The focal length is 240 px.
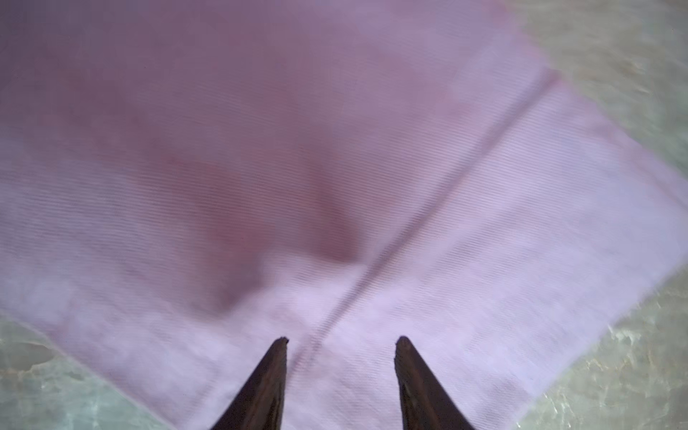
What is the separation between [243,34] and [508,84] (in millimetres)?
141

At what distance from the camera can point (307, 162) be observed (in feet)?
0.428

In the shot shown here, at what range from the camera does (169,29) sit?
4.38 inches

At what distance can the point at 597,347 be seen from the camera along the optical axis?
182mm

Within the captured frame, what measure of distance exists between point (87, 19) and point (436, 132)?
0.554ft

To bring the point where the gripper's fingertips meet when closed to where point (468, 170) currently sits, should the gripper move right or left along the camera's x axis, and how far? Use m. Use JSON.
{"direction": "right", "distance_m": 0.068}

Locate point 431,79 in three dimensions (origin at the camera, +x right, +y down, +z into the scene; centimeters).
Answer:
(4.7, -6.6, 12.7)

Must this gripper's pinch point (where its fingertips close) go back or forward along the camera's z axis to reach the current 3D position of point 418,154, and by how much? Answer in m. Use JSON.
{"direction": "forward", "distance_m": 0.035}

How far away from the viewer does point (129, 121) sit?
11.5cm

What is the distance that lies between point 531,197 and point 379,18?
11.8 centimetres

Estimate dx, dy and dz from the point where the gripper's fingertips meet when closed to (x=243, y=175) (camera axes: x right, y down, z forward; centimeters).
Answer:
(-5.1, -7.0, 3.3)

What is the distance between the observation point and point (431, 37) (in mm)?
125

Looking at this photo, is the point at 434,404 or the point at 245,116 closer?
the point at 434,404

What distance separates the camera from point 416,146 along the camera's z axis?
0.129 m

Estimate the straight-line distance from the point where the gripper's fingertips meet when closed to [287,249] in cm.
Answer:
6.1

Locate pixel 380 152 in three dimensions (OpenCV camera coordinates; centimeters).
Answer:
(2.1, -3.1, 13.1)

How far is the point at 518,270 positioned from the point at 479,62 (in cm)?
10.8

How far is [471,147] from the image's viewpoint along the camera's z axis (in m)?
0.128

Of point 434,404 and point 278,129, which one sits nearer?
point 434,404

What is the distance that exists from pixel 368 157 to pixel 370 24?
6.1cm

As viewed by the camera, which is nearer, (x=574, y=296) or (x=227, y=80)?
(x=227, y=80)

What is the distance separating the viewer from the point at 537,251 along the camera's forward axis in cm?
13.2

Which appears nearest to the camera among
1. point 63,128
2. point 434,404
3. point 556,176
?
point 434,404

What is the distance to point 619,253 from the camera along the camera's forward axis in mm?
140

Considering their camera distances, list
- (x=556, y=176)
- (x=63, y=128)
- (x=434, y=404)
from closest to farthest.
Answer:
1. (x=434, y=404)
2. (x=63, y=128)
3. (x=556, y=176)

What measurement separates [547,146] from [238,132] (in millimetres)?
167

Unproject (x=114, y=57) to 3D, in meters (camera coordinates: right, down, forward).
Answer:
(-0.103, -0.067, 0.110)
